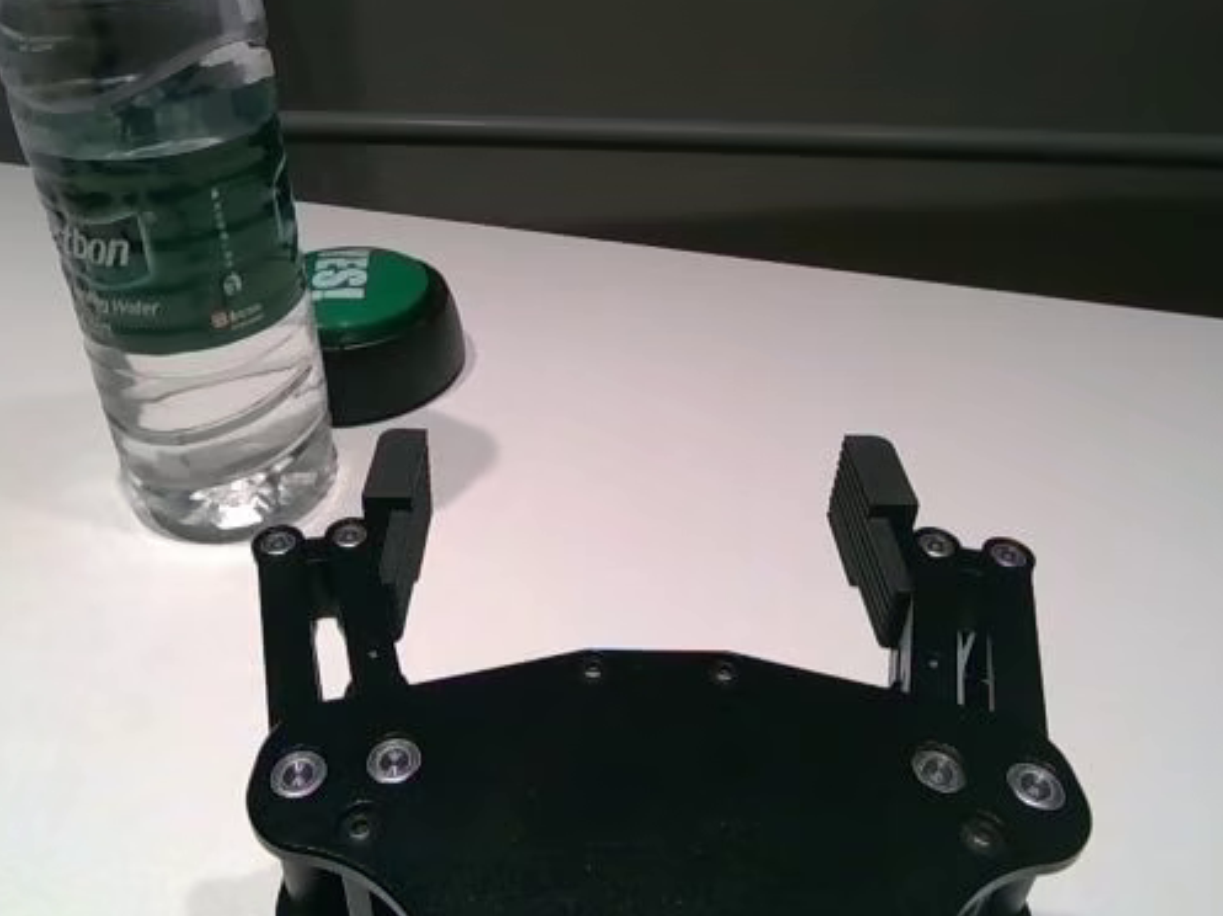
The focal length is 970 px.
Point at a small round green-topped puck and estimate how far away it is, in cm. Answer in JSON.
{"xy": [392, 336], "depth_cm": 33.2}
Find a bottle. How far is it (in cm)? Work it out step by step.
Pixel: (124, 8)
Edge pixels: (26, 157), (274, 107)
Size in pixels = √((274 − 26)² + (157 − 107)²) = 253 px
Actual size ≈ 5.7 cm
Depth = focal length × actual size ÷ size in pixels = 970 × 5.7 ÷ 253 = 21.9 cm
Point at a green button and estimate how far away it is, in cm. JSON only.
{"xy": [370, 291], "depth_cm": 33.9}
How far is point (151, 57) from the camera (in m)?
0.21
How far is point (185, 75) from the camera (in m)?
0.22
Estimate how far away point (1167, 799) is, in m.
0.21
